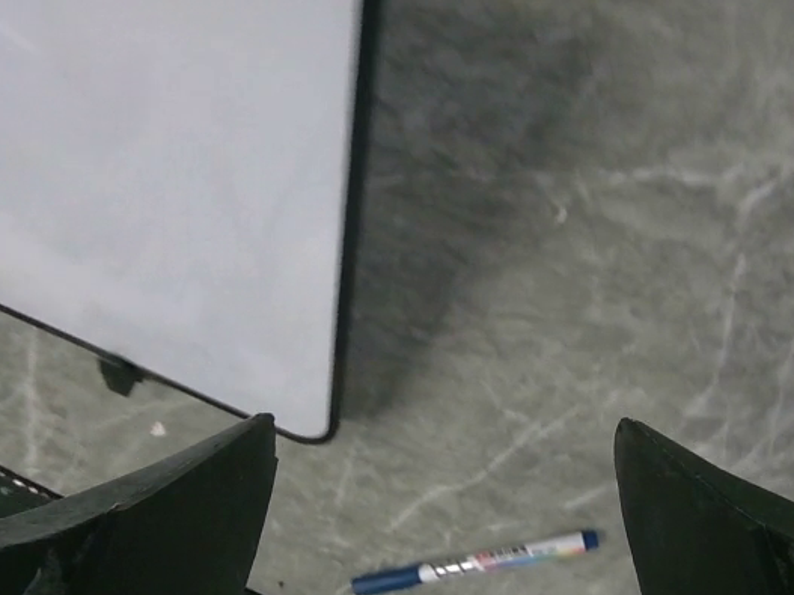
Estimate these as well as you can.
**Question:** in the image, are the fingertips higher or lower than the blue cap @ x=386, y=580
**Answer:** Higher

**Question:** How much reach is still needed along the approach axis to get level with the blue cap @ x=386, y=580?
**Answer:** Approximately 3.9 cm

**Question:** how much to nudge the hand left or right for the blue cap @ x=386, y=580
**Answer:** 4.0 cm to the left

